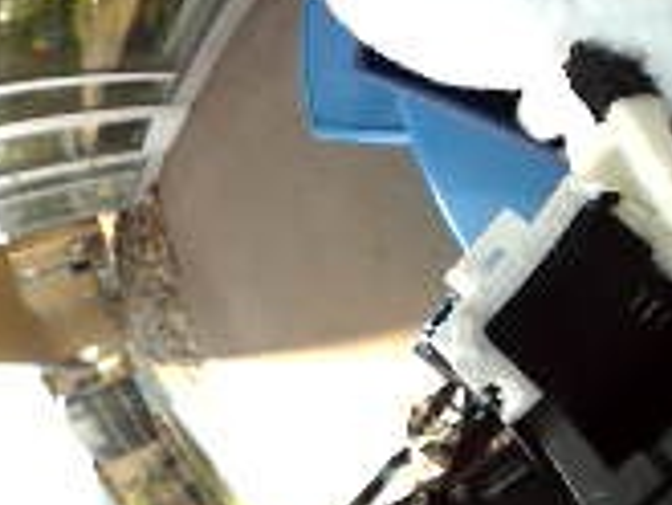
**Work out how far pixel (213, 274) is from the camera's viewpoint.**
About 123 in.

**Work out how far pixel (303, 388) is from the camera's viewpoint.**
About 100 in.

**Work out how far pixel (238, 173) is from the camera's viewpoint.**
About 86 in.

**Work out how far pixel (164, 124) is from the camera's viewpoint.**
About 99 in.

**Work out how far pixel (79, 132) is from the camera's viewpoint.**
About 87 in.

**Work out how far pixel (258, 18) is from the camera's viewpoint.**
About 60 in.

